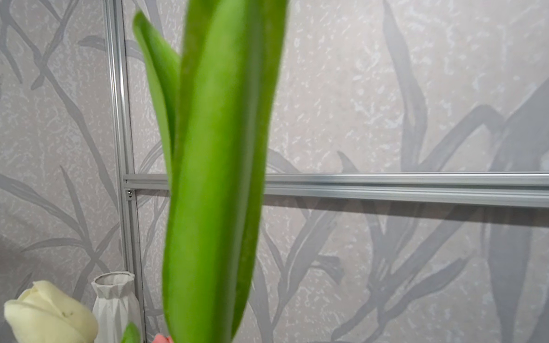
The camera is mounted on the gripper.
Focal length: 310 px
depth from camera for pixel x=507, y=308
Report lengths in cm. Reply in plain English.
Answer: From the lens, pixel x=507, y=308 is about 38.8 cm away.
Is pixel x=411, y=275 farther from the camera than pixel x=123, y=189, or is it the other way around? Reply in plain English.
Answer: Seen from the camera, of pixel x=411, y=275 and pixel x=123, y=189 the further one is pixel x=123, y=189.
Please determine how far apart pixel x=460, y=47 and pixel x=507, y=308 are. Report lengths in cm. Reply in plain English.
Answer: distance from pixel x=460, y=47 to pixel x=507, y=308 is roughly 26.8 cm
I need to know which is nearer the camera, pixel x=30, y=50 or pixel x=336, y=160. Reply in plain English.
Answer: Weighing pixel x=30, y=50 against pixel x=336, y=160 for camera distance, the nearer is pixel x=336, y=160.
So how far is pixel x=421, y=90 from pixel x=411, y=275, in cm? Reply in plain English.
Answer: The direct distance between pixel x=421, y=90 and pixel x=411, y=275 works out to 21.1 cm.
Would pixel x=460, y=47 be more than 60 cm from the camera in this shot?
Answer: No
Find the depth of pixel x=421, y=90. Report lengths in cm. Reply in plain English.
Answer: From where the picture was taken, pixel x=421, y=90 is about 42.6 cm away.
